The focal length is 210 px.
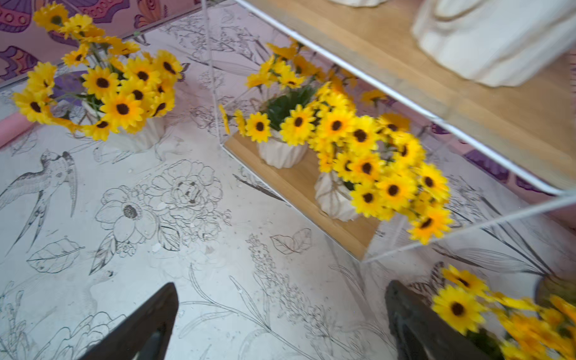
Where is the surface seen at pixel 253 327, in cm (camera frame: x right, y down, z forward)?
(-4.5, 17.6, 27.7)

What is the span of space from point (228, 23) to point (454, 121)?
0.61 metres

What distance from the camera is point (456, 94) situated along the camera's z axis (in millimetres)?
141

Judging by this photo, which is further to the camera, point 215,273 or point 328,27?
point 215,273

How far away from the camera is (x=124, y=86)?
9.56 inches

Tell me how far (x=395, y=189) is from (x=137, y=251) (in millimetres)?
333

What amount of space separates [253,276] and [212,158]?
19.5cm

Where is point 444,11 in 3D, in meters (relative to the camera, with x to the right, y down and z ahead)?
(0.103, -0.103, 0.139)

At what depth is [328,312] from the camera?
301mm

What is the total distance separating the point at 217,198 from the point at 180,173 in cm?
7.4

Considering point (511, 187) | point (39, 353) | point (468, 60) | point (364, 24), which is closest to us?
point (468, 60)

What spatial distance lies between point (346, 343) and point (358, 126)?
0.860 ft

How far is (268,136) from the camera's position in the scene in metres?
0.30

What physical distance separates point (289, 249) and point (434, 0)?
0.976ft

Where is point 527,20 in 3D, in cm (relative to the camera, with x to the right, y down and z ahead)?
(13.1, -8.1, 11.7)

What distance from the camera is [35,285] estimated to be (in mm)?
252

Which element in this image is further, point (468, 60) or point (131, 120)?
point (131, 120)

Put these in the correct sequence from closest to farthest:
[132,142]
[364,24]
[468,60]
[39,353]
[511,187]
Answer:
[468,60] → [364,24] → [39,353] → [132,142] → [511,187]

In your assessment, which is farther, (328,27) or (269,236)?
(269,236)

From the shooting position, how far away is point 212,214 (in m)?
0.33

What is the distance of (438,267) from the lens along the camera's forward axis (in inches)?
14.21

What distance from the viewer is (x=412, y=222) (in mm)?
197

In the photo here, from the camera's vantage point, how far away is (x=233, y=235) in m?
0.32
